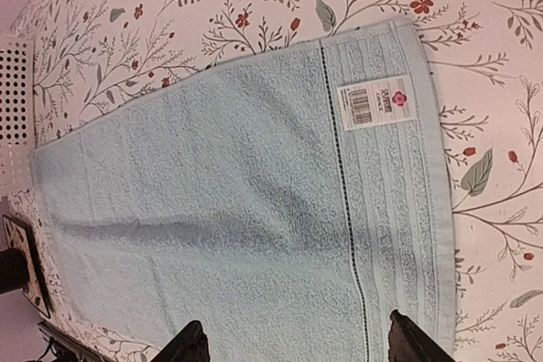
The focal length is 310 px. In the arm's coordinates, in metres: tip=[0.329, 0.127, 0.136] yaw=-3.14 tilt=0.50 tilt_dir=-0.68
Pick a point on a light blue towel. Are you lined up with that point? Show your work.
Light blue towel: at (221, 202)
Where the gripper would land: (369, 226)
Offset right in the picture ≈ -0.123 m
Offset up in the picture ≈ 0.009 m
Picture right, in the arm's axes = (cos(yaw), sin(yaw)) = (cos(-3.14), sin(-3.14)) = (-1.000, -0.002)
Picture up, in the arm's axes = (-sin(yaw), cos(yaw)) = (0.002, -1.000)
Move = offset right * picture right + offset up * picture up = -0.123 * (-1.000, -0.002) + 0.009 * (0.002, -1.000) = (0.123, -0.009) m
Goal = tip + move = (0.329, 0.127) + (0.123, -0.009) = (0.452, 0.118) m
Length of the move = sqrt(0.123^2 + (-0.009)^2) = 0.123 m
Lined up (within 0.02 m)? 0.123 >= 0.02, so no
